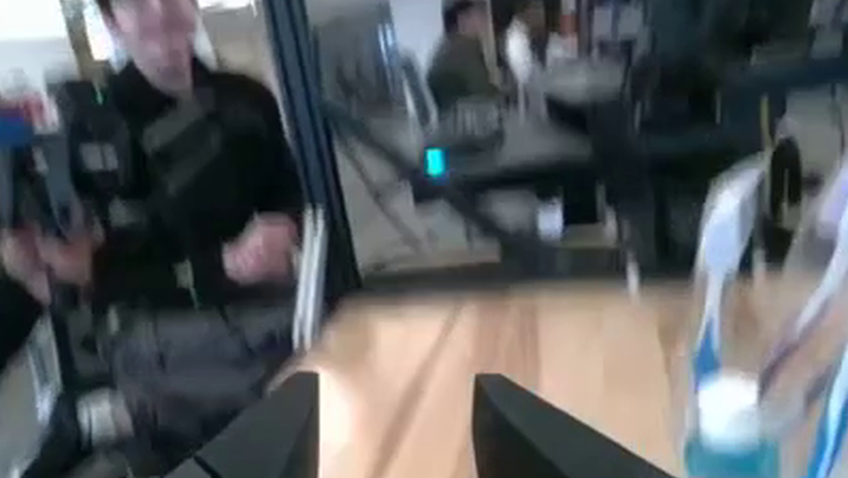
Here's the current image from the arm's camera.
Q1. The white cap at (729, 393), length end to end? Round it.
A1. 0.03 metres

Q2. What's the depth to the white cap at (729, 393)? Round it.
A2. 0.28 metres

